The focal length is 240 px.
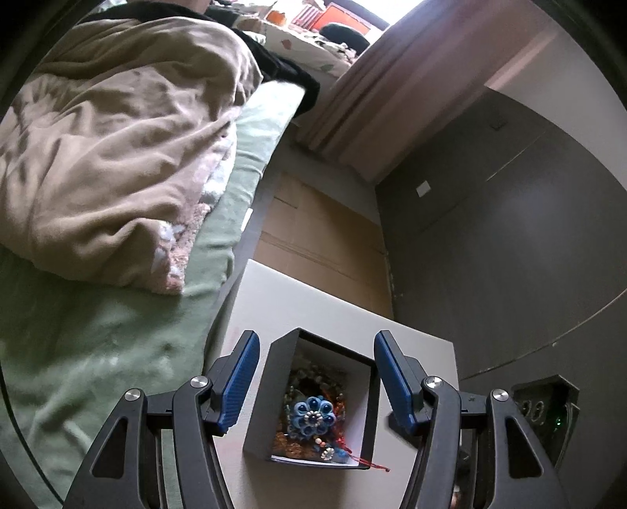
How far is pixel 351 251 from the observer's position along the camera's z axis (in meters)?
1.162

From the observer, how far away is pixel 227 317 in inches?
9.45

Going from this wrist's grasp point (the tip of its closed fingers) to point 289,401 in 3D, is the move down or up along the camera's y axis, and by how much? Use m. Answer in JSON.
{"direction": "down", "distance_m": 0.080}

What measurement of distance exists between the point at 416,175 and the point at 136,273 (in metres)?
1.506

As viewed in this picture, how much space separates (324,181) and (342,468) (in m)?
1.391

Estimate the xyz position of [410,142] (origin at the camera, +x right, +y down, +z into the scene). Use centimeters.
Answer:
(60.4, -82.6, 129.4)

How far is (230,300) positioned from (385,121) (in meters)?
1.446

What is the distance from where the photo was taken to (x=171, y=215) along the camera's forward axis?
8.62 inches

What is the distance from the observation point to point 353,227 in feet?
4.185

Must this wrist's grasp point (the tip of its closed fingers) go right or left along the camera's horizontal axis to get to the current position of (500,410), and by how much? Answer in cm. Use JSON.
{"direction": "right", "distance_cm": 6.2}

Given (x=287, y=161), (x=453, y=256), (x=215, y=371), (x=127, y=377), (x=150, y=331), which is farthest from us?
(x=287, y=161)

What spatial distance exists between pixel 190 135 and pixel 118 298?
0.233 m

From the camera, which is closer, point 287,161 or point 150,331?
point 150,331

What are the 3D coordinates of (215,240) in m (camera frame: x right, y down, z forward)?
(-0.121, -0.038, 0.274)

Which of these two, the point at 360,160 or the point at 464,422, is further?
the point at 360,160

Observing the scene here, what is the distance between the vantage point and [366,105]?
3.715ft

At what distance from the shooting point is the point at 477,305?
0.727 m

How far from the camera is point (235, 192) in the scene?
1.098 feet

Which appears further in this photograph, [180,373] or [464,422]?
[180,373]

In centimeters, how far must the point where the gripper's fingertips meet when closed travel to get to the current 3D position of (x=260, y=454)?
10.9

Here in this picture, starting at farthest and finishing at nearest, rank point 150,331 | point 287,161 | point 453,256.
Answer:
point 287,161 > point 453,256 > point 150,331

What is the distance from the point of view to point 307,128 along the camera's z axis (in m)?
1.281

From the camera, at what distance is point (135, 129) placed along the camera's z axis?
0.597ft

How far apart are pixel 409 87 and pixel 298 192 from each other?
0.926 meters

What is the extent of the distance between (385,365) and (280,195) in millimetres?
1080

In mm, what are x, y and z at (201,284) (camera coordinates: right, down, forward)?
(-121, 13, 236)

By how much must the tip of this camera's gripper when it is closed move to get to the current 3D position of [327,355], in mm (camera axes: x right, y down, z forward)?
(12, 48, 99)
